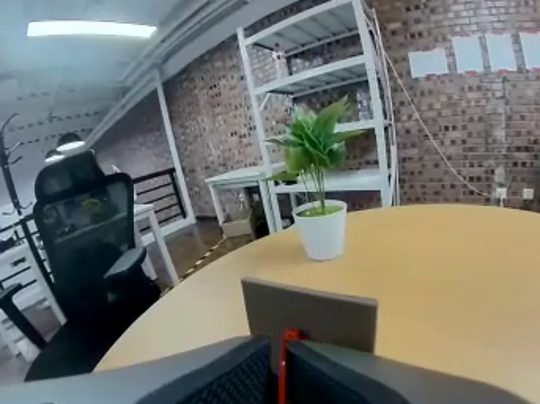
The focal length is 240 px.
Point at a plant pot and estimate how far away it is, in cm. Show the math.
Position in the image: (320, 228)
Opposite edges: (298, 230), (343, 230)
Apparent span = 343 - 298 = 45 px
Actual span ≈ 8.6 cm
Depth = focal length × actual span / apparent span = 240 × 8.6 / 45 = 45.9 cm
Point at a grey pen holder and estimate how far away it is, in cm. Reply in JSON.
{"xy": [310, 313], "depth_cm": 11.4}
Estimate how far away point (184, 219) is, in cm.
368.1
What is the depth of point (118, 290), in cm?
86.3
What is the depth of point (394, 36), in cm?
146.1
